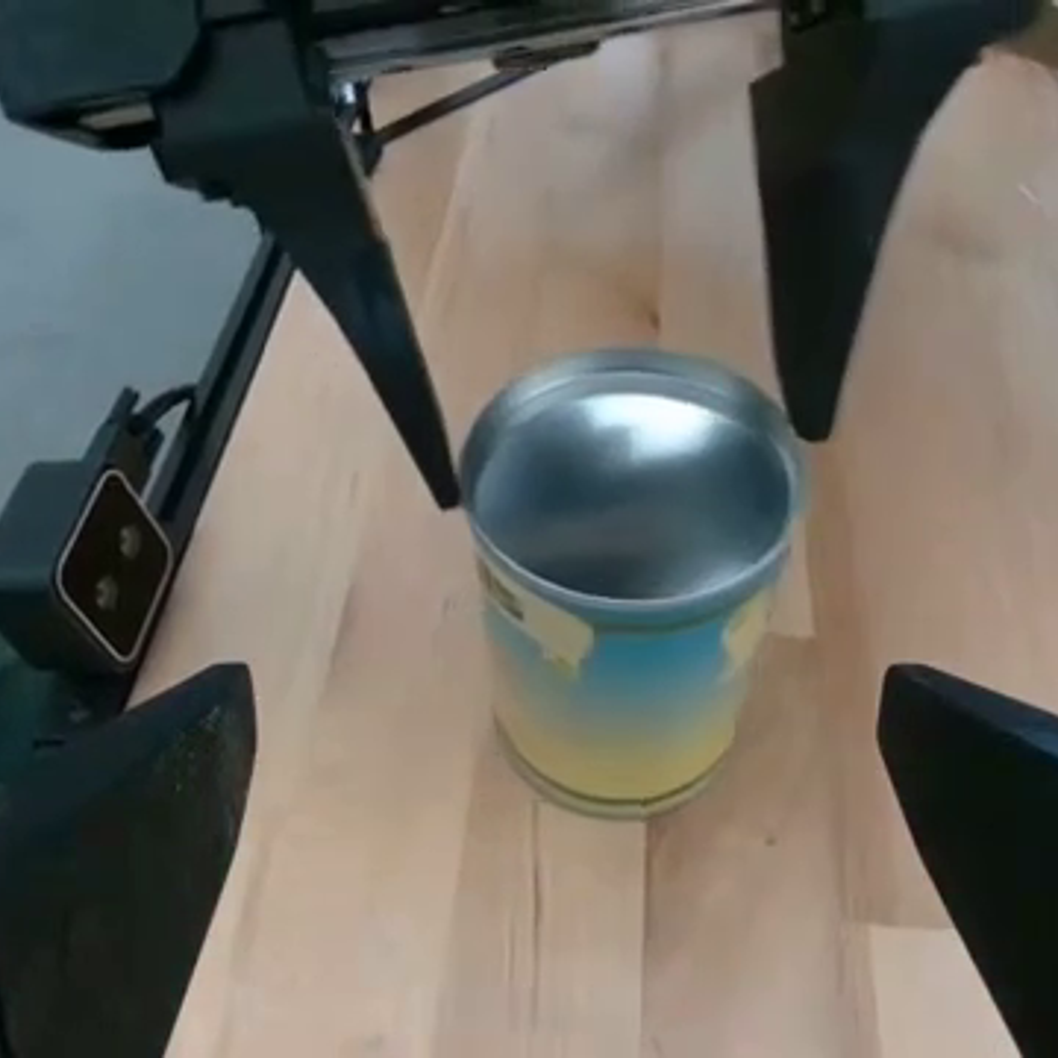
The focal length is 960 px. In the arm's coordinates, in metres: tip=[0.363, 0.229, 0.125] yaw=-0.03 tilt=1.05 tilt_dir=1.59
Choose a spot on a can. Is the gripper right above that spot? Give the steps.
Can: at (633, 574)
Going straight down, the gripper lands at: (592, 1008)
Error right in the picture: about 0.012 m
Error up in the picture: about 0.049 m
Picture right, in the arm's axes = (cos(yaw), sin(yaw)) = (cos(-0.03), sin(-0.03)) = (1.000, -0.030)
Picture up, in the arm's axes = (-sin(yaw), cos(yaw)) = (0.030, 1.000)
Move = error right * picture right + error up * picture up = 0.012 * (1.000, -0.030) + 0.049 * (0.030, 1.000) = (0.013, 0.049) m
Target = tip + move = (0.363, 0.229) + (0.013, 0.049) = (0.376, 0.278) m
Distance to move = sqrt(0.013^2 + 0.049^2) = 0.051 m
Lined up (within 0.02 m)? 0.051 >= 0.02, so no
